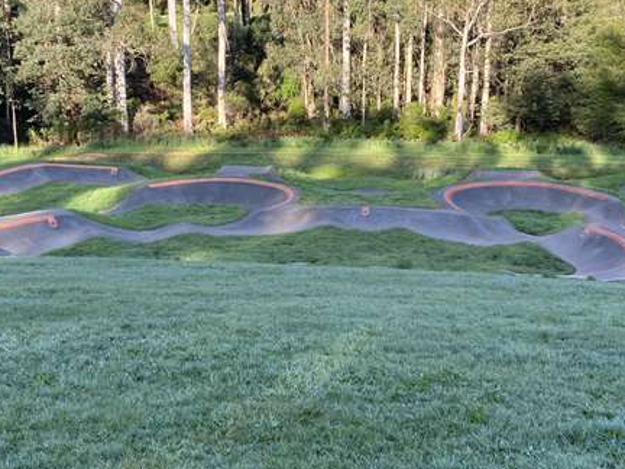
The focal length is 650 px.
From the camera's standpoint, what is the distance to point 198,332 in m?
6.01

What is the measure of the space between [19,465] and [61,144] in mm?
28237

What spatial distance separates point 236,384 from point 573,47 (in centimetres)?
2840

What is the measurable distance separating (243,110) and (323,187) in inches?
609

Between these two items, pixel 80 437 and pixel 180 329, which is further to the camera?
pixel 180 329

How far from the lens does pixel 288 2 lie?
110 ft

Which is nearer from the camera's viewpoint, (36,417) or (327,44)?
(36,417)

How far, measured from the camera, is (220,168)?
23.8 m

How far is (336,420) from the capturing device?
3.99 meters

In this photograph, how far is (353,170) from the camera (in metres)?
23.1

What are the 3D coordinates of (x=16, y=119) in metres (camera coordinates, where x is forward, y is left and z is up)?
(34.51, 15.83, 6.22)

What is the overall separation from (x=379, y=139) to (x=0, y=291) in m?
21.6

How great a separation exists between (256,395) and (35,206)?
57.2 ft

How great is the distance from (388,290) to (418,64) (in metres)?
28.1

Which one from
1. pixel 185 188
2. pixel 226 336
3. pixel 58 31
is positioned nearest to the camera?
pixel 226 336

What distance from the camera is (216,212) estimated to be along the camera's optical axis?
19.2m

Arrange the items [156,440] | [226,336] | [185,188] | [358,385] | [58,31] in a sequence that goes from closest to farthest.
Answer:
[156,440]
[358,385]
[226,336]
[185,188]
[58,31]

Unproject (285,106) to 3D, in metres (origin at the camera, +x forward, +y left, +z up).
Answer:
(35.45, 1.48, 7.18)

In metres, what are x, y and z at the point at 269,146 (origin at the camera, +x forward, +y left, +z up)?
(27.27, 1.81, 3.76)

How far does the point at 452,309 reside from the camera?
25.1 feet

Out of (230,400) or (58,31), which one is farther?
(58,31)

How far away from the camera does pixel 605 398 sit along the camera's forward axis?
4479mm

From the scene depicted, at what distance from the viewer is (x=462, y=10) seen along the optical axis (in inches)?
1065
